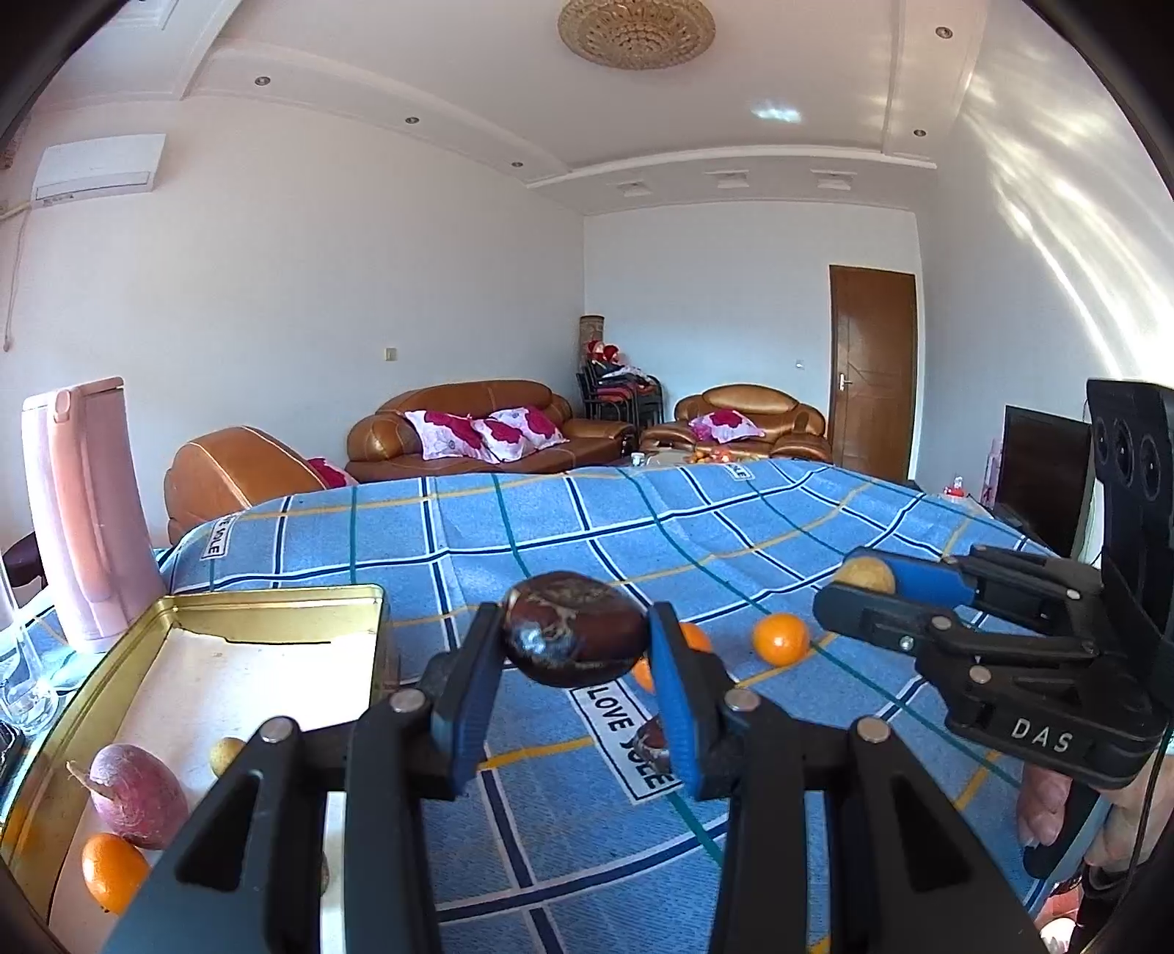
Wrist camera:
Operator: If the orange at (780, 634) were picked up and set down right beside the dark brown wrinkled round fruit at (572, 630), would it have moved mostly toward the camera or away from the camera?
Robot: toward the camera
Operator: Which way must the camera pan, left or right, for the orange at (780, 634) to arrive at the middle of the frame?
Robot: right
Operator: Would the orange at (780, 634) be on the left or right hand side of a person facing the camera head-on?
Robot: left
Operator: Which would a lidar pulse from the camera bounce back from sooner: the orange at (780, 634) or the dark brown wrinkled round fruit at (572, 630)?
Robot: the dark brown wrinkled round fruit
